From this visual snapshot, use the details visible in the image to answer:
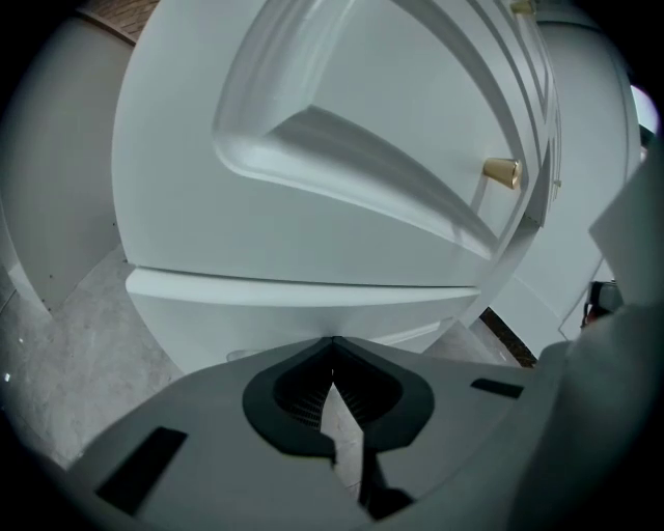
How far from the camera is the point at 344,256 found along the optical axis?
3.51 inches

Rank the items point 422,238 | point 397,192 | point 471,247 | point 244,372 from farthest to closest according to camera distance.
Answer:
point 471,247 → point 422,238 → point 397,192 → point 244,372

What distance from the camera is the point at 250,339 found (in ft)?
0.295

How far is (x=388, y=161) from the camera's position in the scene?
6.9 centimetres

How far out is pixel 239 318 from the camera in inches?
3.14

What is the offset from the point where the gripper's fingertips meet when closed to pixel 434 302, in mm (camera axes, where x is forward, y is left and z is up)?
(28, -97, 16)

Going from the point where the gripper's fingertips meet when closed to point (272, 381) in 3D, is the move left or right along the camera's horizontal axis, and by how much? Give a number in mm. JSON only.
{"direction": "left", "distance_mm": 33}

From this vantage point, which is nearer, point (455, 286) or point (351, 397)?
point (351, 397)

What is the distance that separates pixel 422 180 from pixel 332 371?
0.141m

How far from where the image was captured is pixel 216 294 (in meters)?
0.070

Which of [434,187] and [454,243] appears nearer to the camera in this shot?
[434,187]

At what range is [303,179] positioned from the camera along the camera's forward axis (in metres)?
0.060

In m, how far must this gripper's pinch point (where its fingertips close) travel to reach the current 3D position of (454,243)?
0.127

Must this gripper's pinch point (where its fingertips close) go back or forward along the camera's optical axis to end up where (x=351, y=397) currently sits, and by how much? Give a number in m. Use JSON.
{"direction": "back", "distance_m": 0.027}

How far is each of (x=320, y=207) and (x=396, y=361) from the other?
0.279 feet

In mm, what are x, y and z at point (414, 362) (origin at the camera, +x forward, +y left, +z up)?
(66, -42, -49)

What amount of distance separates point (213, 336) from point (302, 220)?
0.293 ft

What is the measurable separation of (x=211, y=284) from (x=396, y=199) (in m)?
0.112

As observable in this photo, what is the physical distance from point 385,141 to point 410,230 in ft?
0.189

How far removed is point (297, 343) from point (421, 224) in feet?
0.386

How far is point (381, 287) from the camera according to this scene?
0.363 ft

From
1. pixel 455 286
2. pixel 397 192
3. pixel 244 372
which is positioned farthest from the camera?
pixel 455 286

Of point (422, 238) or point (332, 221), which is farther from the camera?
point (422, 238)

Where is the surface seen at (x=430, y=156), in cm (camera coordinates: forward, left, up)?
(7.4, -6.0, 6.6)

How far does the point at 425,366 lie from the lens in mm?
61

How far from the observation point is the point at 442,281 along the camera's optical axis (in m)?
0.135

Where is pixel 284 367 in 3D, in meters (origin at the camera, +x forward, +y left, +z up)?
(0.067, 0.022, -0.050)
